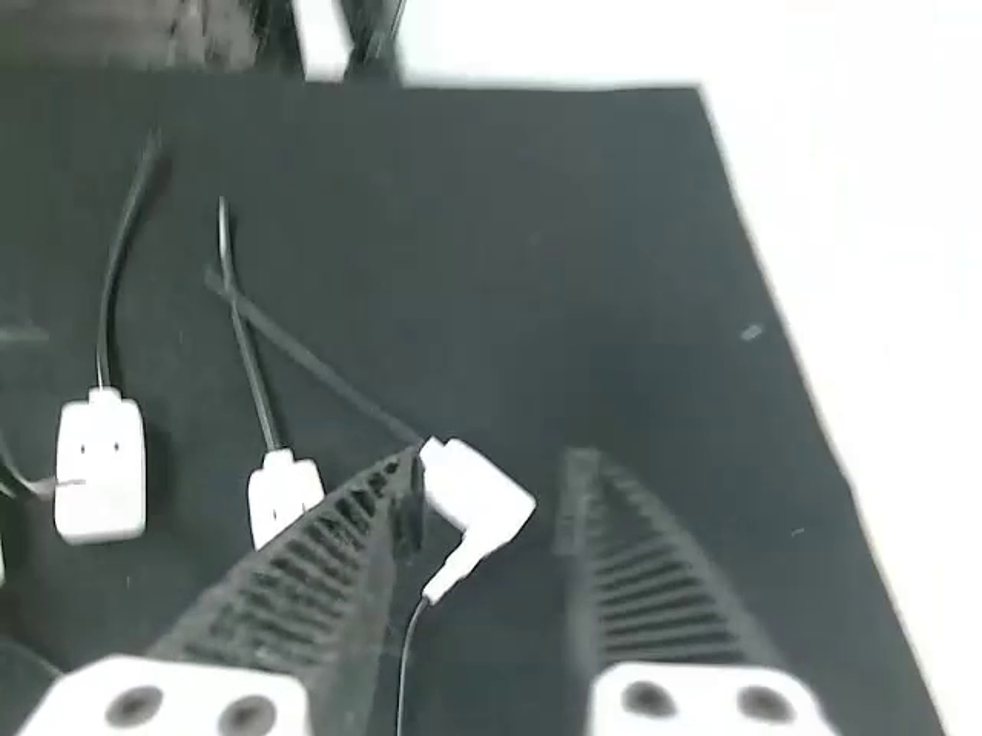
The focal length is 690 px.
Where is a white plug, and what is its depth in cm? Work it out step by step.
Position in the image: (100, 460)
Opposite edges: (99, 388), (99, 540)
Size in pixels = 540 − 388 = 152 px
True size ≈ 6.2 cm
Depth = focal length × true size / size in pixels = 690 × 6.2 / 152 = 28.1 cm
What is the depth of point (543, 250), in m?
0.385
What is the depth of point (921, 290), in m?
0.434
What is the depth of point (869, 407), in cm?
41.4
